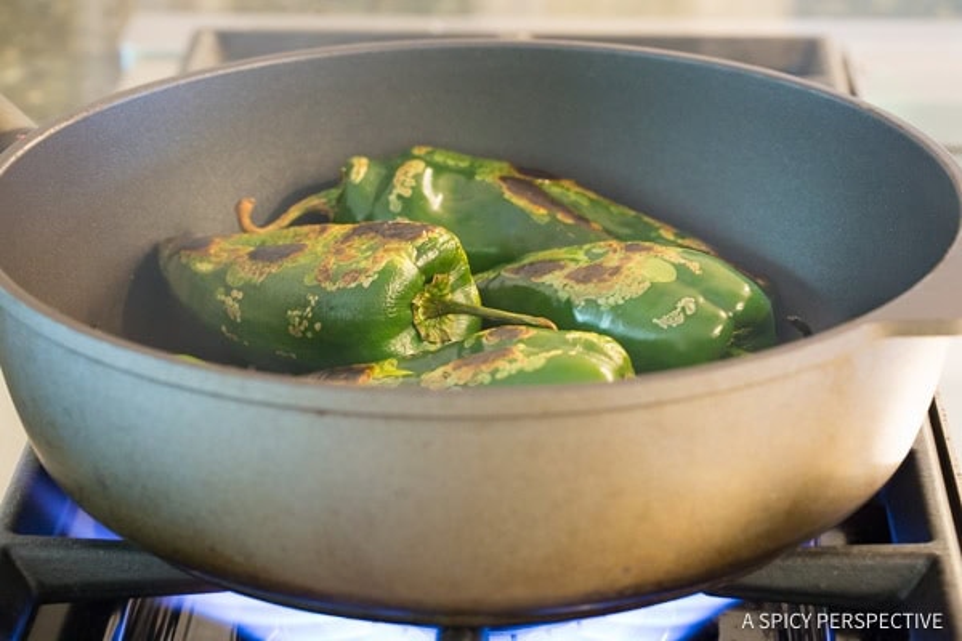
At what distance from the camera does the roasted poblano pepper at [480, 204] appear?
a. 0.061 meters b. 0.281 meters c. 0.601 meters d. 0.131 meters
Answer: c
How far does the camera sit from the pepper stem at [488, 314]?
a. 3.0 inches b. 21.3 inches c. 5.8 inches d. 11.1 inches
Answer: b
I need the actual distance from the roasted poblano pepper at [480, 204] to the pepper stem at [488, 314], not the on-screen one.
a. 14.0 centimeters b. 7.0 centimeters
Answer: b
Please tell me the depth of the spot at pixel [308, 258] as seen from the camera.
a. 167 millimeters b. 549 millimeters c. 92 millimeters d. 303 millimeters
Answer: b
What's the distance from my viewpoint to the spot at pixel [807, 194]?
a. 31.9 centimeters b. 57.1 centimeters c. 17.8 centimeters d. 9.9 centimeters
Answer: b
